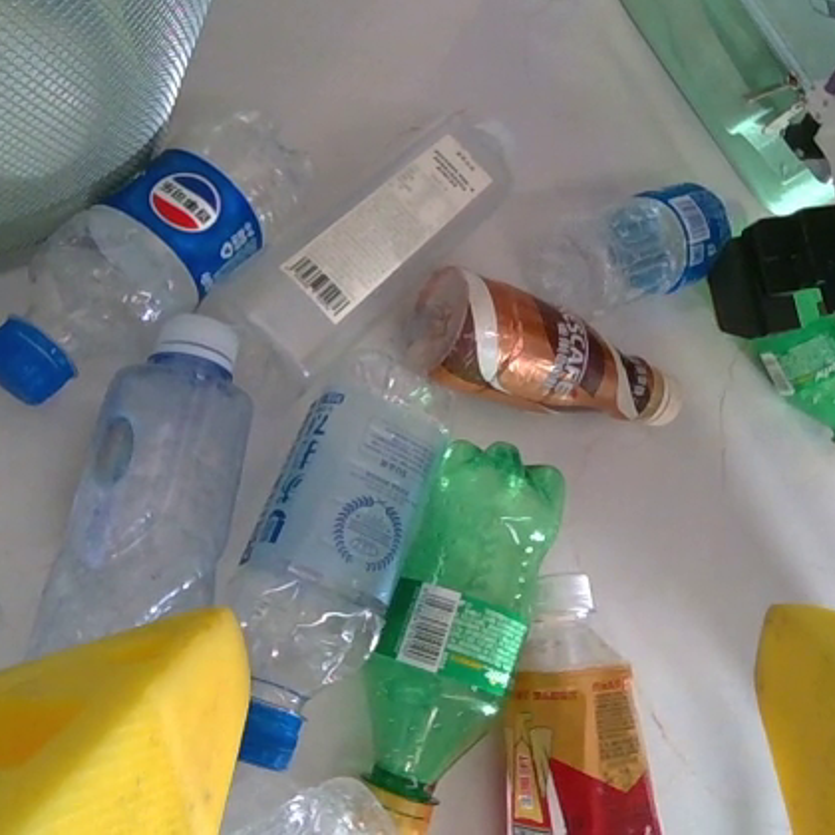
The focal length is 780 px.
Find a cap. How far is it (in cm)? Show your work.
Pixel: (16, 356)
Edge pixels: (1, 384), (49, 336)
Apparent size = √((49 - 1)² + (384 - 336)²) = 68 px
Physical size ≈ 2.3 cm
Depth = focal length · physical size / apparent size = 780 · 2.3 / 68 = 26.4 cm
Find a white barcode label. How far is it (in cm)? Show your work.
Pixel: (422, 651)
Edge pixels: (417, 667), (443, 588)
Apparent size = √((443 - 417)² + (667 - 588)²) = 83 px
Physical size ≈ 3.1 cm
Depth = focal length · physical size / apparent size = 780 · 3.1 / 83 = 29.1 cm
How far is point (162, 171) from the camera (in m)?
0.313
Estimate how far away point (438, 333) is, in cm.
36.5
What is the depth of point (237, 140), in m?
0.338
